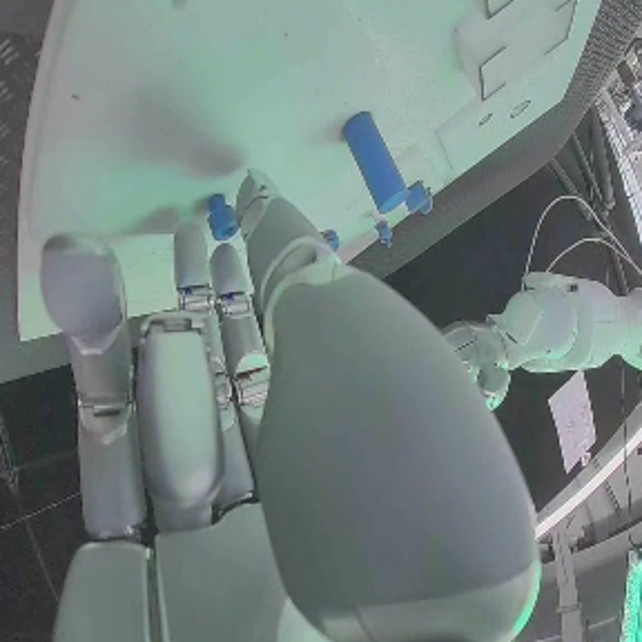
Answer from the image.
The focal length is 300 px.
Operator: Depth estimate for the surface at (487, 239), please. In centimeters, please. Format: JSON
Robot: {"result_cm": 74.4}
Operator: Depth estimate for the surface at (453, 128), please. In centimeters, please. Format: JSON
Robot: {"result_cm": 20.5}
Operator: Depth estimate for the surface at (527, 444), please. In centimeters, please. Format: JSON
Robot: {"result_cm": 97.7}
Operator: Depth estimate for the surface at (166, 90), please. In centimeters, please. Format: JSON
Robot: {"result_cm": 7.9}
